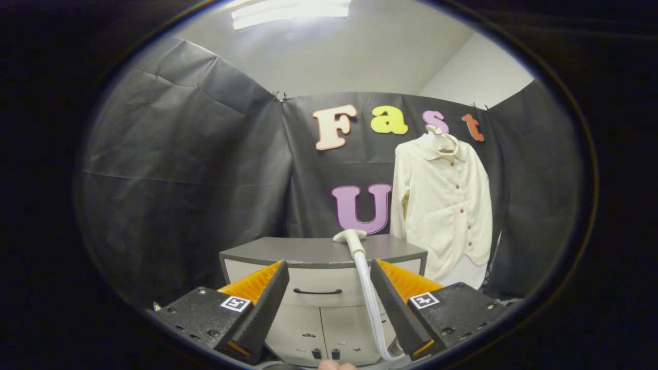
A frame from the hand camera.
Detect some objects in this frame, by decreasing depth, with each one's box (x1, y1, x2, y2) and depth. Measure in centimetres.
- yellow letter a: [371, 105, 408, 135], 93.9 cm
- purple letter s: [422, 110, 449, 134], 92.6 cm
- purple letter U: [332, 184, 392, 234], 90.7 cm
- white clothes hanger: [426, 124, 456, 152], 55.7 cm
- cream button shirt: [390, 134, 492, 281], 49.2 cm

